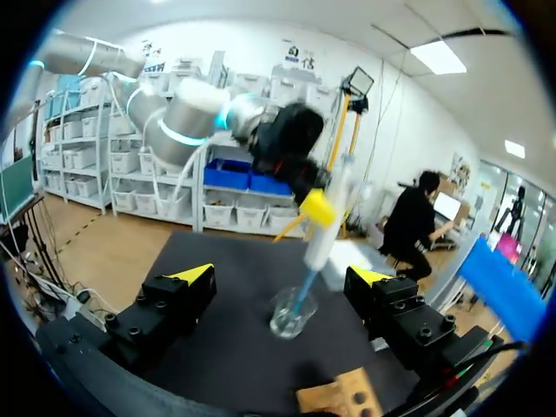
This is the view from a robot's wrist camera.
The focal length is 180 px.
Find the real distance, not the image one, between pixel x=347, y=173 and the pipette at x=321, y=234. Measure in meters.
Around 0.078 m, point to point.
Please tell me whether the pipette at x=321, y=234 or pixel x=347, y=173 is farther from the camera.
It's the pipette at x=321, y=234.
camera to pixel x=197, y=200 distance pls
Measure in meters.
Approximately 1.653 m.
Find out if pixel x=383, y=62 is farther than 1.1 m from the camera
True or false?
True
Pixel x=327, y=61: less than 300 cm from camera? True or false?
True
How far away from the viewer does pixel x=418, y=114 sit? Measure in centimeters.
I'd estimate 212.0 cm.
